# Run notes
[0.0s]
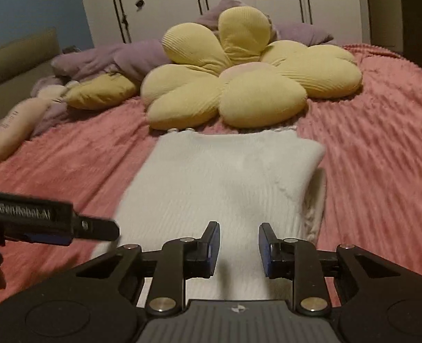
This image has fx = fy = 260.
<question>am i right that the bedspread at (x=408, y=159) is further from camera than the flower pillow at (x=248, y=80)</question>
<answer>No</answer>
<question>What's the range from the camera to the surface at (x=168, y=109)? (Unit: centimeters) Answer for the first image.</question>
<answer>45.8</answer>
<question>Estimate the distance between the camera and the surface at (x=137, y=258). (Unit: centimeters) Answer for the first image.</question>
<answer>8.4</answer>
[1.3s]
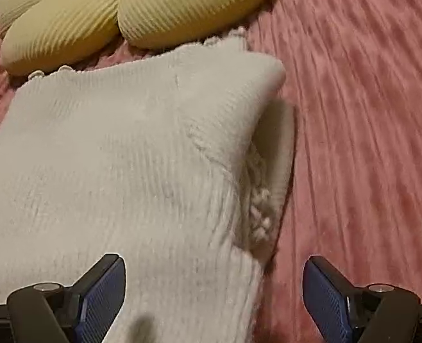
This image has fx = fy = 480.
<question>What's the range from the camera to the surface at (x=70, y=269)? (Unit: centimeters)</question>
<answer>17.5</answer>
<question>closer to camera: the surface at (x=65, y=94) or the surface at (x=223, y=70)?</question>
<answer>surface at (x=223, y=70)</answer>
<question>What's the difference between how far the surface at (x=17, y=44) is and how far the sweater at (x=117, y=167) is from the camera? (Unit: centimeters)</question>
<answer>22.7</answer>
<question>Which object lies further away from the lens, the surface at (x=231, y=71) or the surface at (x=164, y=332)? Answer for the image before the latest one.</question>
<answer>surface at (x=231, y=71)</answer>
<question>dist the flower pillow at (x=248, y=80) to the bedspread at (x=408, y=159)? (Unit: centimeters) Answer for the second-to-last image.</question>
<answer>29.7</answer>
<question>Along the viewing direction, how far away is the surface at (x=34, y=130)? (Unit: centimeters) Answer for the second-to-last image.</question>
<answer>80.8</answer>
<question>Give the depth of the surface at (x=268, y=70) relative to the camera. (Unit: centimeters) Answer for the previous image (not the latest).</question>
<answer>45.8</answer>
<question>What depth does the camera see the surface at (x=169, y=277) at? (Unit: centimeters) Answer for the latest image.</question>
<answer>16.6</answer>
